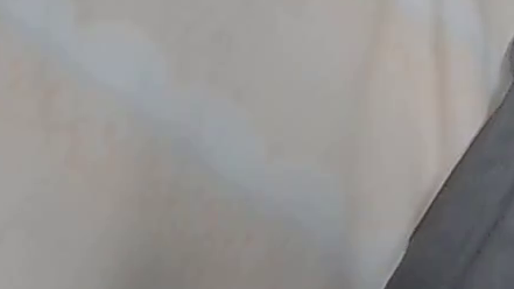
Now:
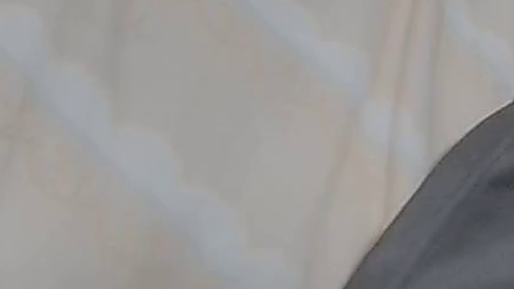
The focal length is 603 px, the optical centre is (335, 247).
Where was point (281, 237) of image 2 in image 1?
[309, 140]
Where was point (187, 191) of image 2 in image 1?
[182, 94]
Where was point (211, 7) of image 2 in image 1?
out of view
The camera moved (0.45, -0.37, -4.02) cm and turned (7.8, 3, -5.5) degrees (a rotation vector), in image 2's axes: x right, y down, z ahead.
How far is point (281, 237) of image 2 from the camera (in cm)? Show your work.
Same point in image 1: (309, 140)
Lens distortion: small
Corrected for the turn = (309, 140) rotated by (-7.8, -3, 5.5) degrees = (284, 219)
Disparity in y = 219 - 237 = -18 px
Pixels from centre = 219 - 247 = -28 px
Depth = (focal length * move down - pixels from centre * move ahead) / disparity = (603 * (-0.37) - (-28) * (-4.02)) / (-18) = (-223.11 - 112.56) / (-18) = -335.67 / (-18) = 18.6 cm
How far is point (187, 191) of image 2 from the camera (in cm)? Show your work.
Same point in image 1: (182, 94)
Lens distortion: too large to triangulate
Depth: about 17.8 cm
